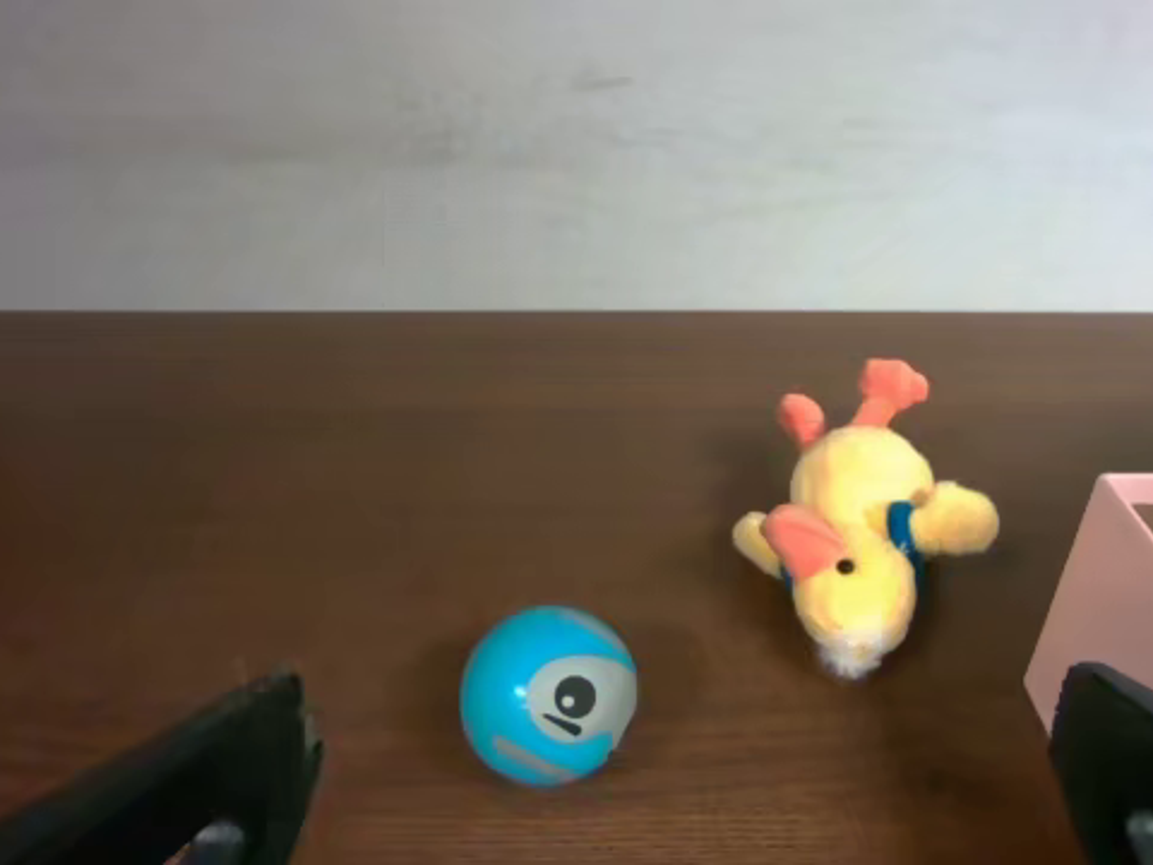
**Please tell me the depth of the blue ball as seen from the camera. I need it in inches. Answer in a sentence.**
The distance from the camera to the blue ball is 9.5in.

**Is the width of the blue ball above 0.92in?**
Yes

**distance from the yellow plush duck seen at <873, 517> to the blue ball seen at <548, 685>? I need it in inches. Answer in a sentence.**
The straight-line distance between the yellow plush duck seen at <873, 517> and the blue ball seen at <548, 685> is 6.1in.

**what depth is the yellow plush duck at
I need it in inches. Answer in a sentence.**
The scene depth at the yellow plush duck is 12.9in.

